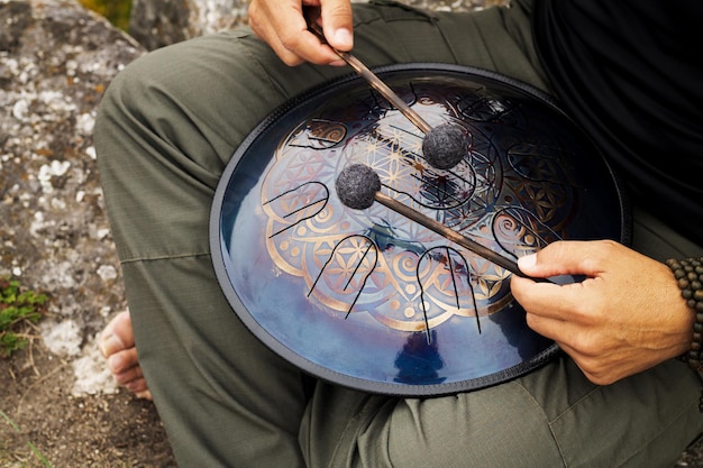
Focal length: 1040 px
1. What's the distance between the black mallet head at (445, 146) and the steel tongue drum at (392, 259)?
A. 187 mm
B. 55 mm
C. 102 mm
C.
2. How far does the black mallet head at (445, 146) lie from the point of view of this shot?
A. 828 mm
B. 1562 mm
A.
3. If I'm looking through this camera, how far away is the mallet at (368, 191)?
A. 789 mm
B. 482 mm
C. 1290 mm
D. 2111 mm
A.
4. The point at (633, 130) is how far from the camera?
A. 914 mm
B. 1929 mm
A.
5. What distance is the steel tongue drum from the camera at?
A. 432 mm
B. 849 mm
B.
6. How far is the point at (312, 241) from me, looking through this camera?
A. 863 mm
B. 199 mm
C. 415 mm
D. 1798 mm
A.
